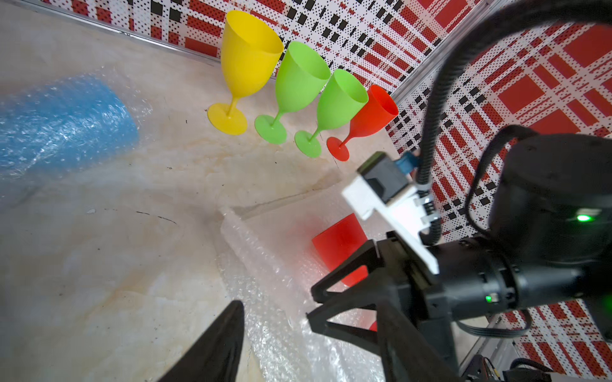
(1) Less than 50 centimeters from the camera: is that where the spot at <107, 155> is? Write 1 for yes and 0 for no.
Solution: 1
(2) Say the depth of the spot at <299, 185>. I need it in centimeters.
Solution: 44.5
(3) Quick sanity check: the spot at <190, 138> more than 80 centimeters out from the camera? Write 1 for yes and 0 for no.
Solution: 0
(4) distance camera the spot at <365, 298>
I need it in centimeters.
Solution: 16.3
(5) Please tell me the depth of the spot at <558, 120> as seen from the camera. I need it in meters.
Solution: 0.528
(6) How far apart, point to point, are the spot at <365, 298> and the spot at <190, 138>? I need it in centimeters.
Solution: 35.0
